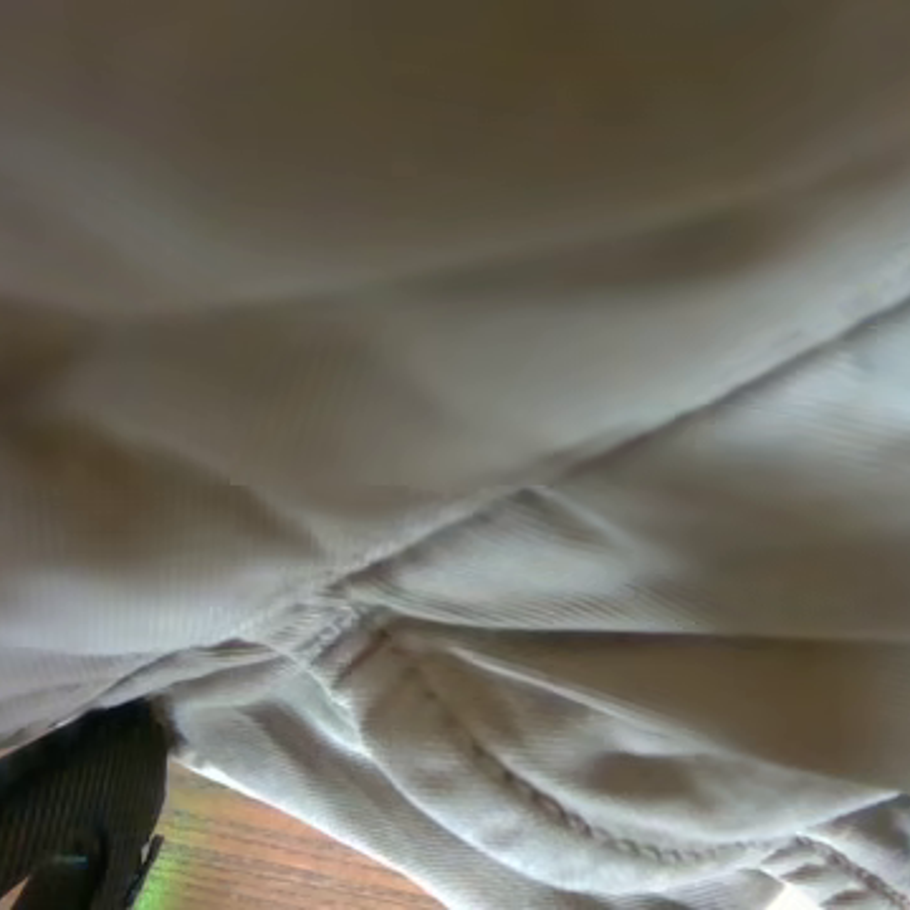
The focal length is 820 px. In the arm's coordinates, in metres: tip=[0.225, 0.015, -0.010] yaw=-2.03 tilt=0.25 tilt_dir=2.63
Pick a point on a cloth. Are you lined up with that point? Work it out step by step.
Cloth: pixel (640, 408)
Going straight down, the gripper lands at: (548, 747)
Error right in the image ≈ 0.008 m
Error up in the image ≈ 0.045 m
Image right, in the arm's axes = (cos(yaw), sin(yaw)) = (cos(-2.03), sin(-2.03)) = (-0.443, -0.896)
Image up, in the arm's axes = (-sin(yaw), cos(yaw)) = (0.896, -0.443)
Move = error right × image right + error up × image up = 0.008 × (-0.443, -0.896) + 0.045 × (0.896, -0.443) = (0.037, -0.027) m
Target = tip + move = (0.225, 0.015) + (0.037, -0.027) = (0.262, -0.012) m
Length of the move = √(0.037² + (-0.027)²) = 0.046 m
Lined up (within 0.02 m)? 0.046 ≥ 0.02, so no
